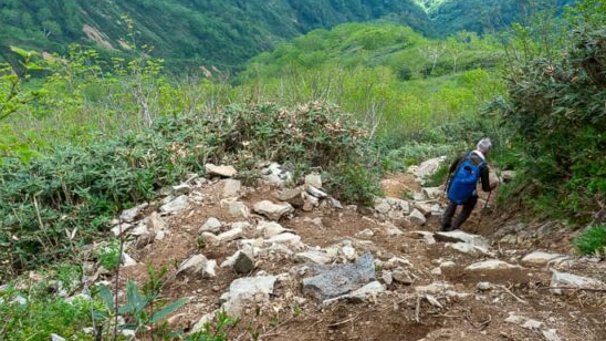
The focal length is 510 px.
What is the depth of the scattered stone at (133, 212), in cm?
638.1
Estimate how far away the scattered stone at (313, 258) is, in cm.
481.6
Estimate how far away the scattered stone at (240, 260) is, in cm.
467.2
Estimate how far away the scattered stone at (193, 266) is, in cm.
480.1
